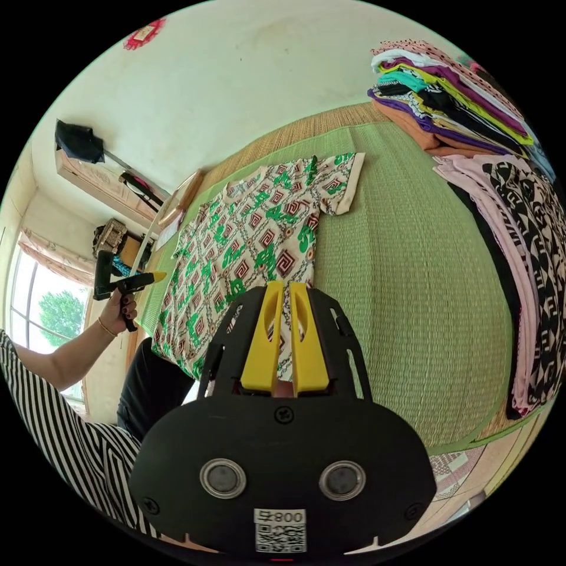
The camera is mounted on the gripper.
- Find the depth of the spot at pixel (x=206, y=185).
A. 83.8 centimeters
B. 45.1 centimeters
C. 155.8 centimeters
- A
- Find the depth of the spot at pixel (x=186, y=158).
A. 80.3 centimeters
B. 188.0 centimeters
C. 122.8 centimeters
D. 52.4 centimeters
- A
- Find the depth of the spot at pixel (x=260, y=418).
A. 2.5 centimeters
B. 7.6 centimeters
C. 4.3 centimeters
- C
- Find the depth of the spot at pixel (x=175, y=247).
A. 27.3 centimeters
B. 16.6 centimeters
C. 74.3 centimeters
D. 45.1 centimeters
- C
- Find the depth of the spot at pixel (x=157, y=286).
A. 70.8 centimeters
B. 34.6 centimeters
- A
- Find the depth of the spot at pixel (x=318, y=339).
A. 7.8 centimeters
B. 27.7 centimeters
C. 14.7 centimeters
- A
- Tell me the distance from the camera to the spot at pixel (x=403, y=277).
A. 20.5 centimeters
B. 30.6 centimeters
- A
